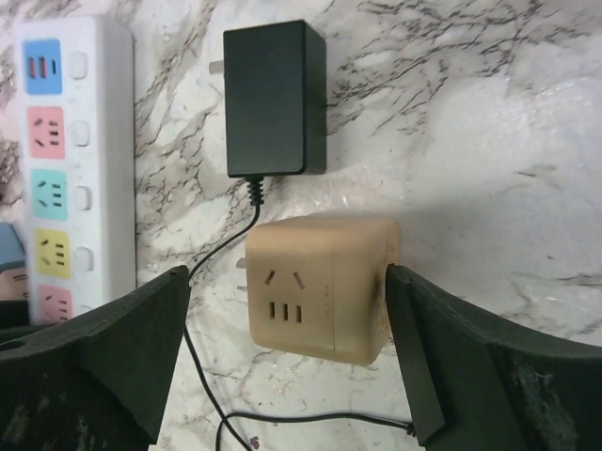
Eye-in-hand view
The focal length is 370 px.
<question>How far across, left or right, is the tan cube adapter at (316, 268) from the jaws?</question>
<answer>Something like 0.4 in to the right.</answer>
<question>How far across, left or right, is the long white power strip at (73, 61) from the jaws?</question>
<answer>Something like 5.5 in to the left.</answer>
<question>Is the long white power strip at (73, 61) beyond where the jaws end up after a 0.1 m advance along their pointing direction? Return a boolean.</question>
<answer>True</answer>
